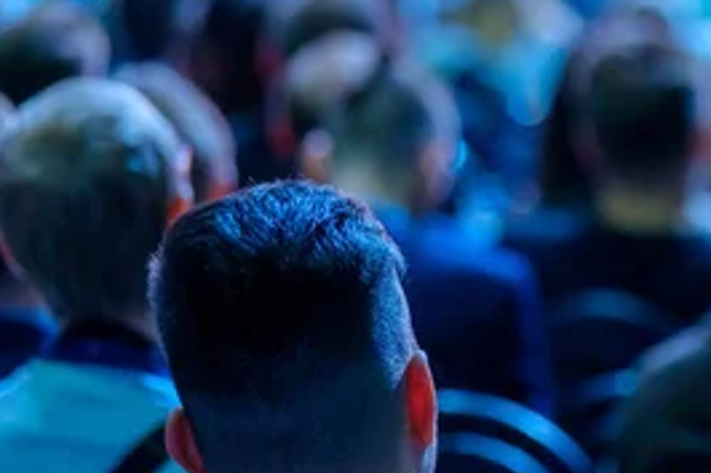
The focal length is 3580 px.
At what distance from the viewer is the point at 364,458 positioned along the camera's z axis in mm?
3241

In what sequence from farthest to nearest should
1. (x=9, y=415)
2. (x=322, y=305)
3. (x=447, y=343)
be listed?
(x=447, y=343) > (x=9, y=415) > (x=322, y=305)

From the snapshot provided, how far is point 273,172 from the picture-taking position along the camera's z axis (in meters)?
9.36

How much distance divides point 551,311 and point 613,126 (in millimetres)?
423

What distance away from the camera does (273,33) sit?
402 inches

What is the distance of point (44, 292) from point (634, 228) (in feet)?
9.92

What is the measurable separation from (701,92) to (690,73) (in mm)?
51

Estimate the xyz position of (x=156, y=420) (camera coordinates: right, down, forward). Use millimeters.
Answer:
(-243, 225, 4389)

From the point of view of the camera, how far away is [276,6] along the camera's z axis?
10.7m

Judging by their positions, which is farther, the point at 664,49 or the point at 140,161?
the point at 664,49

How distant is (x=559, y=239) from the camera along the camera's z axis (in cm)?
782

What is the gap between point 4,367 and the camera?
5221 mm

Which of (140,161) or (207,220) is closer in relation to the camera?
(207,220)

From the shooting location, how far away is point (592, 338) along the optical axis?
6.88 metres

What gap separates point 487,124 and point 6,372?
684cm

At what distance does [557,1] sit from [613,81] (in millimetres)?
7854

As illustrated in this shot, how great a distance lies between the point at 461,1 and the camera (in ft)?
43.8

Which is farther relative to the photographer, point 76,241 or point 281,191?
point 76,241

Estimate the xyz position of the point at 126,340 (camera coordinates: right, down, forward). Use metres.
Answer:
(-0.29, 0.13, 4.64)

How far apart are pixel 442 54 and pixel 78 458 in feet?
27.1

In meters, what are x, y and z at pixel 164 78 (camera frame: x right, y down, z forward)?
(-0.37, -0.30, 6.86)

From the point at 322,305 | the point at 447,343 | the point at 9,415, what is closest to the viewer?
the point at 322,305

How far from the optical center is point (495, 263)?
6690 mm
